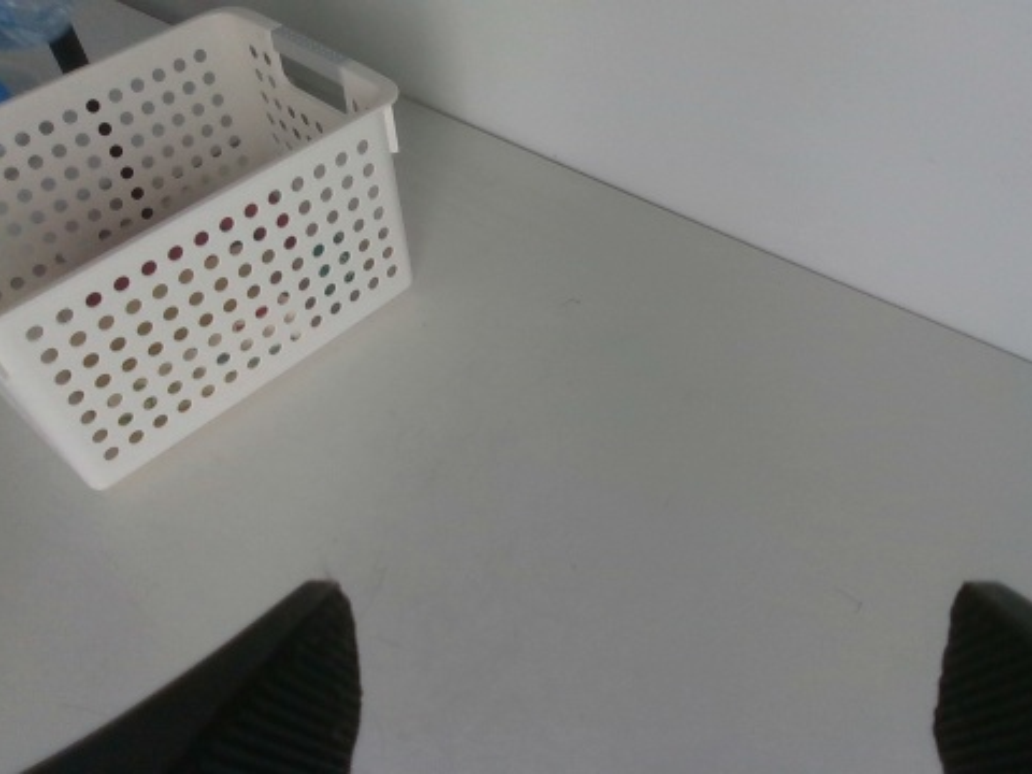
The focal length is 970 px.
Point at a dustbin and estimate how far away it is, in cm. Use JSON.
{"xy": [192, 237], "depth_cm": 50.1}
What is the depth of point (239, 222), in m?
0.521
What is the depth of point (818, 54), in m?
0.558
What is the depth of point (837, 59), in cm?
55.2
